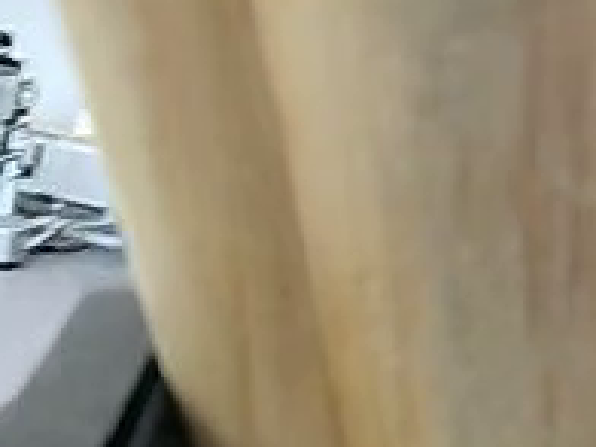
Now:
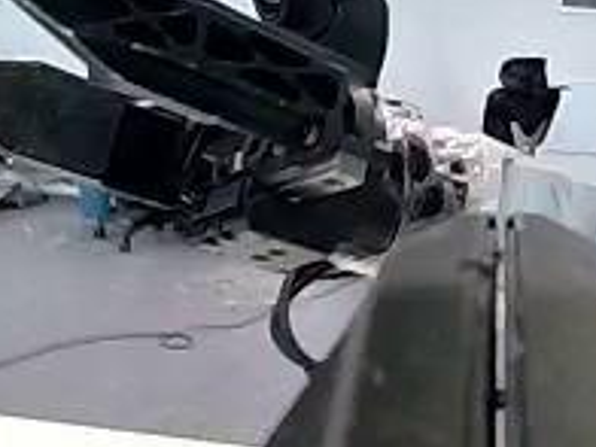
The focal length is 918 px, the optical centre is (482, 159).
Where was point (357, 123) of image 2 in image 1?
moved
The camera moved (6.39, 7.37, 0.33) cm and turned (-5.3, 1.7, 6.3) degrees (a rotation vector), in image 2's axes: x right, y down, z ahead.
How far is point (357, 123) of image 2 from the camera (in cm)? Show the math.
Same point in image 1: it moved, so can't triangulate
Estimated depth ≈ 27.1 cm
